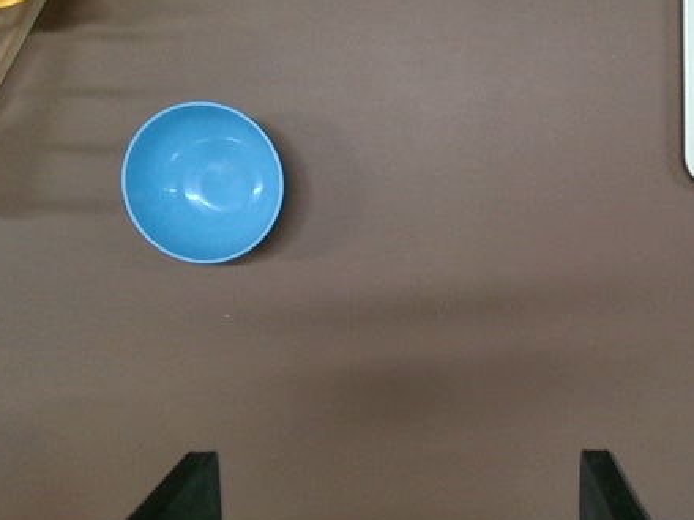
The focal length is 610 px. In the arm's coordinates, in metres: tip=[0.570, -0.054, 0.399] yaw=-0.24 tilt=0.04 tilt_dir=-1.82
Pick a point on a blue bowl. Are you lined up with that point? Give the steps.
Blue bowl: at (202, 182)
Where the gripper would land: (429, 244)
Error right in the picture ≈ -0.201 m
Error up in the picture ≈ 0.062 m
Picture right, in the arm's axes = (cos(yaw), sin(yaw)) = (cos(-0.24), sin(-0.24)) = (0.971, -0.238)
Picture up, in the arm's axes = (-sin(yaw), cos(yaw)) = (0.238, 0.971)
Move = error right × picture right + error up × picture up = -0.201 × (0.971, -0.238) + 0.062 × (0.238, 0.971) = (-0.180, 0.108) m
Target = tip + move = (0.570, -0.054) + (-0.180, 0.108) = (0.390, 0.054) m
Distance to move = √((-0.180)² + 0.108²) = 0.210 m
Lined up (within 0.02 m)? 0.210 ≥ 0.02, so no
